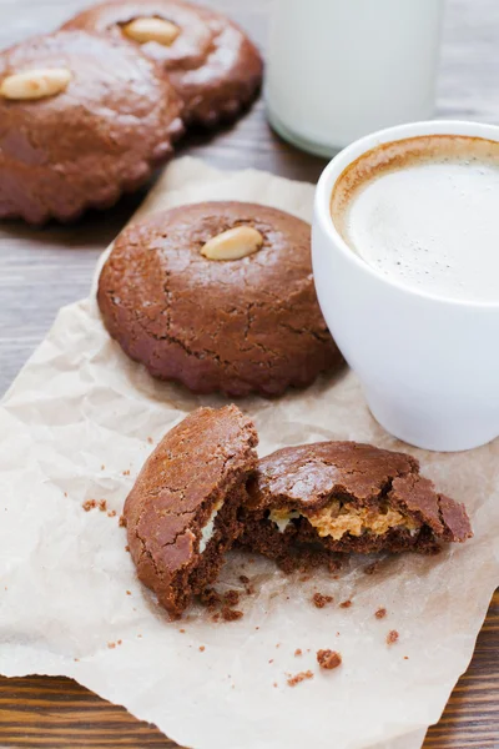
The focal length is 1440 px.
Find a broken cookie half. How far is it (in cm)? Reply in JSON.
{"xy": [347, 502], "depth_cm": 39.3}
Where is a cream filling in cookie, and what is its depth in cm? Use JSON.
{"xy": [348, 519], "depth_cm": 39.2}
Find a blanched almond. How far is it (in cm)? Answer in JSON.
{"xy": [233, 244], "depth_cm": 44.7}
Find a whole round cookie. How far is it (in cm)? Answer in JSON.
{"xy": [218, 300], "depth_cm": 43.9}
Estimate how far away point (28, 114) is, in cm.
48.9
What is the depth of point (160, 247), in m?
0.454
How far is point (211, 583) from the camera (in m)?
0.390
